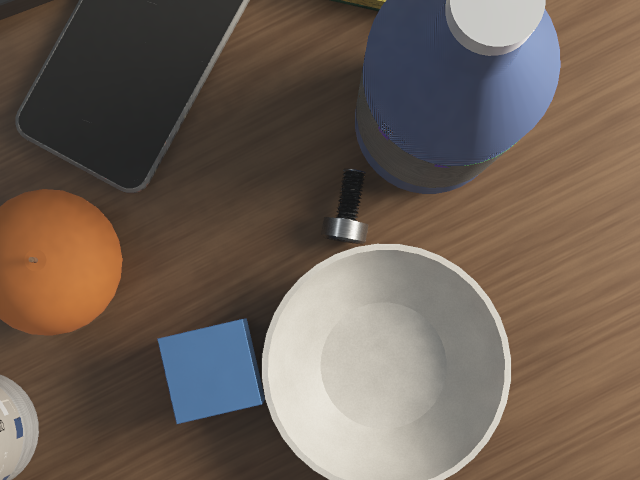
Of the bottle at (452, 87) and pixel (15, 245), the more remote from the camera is pixel (15, 245).
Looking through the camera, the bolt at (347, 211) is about 0.75 m away.
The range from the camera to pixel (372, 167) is 0.77 m.
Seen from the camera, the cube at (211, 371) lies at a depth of 0.72 m.
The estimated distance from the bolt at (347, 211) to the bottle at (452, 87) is 0.22 m.
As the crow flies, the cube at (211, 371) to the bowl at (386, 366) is 0.09 m.
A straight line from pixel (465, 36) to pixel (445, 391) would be 0.32 m long.
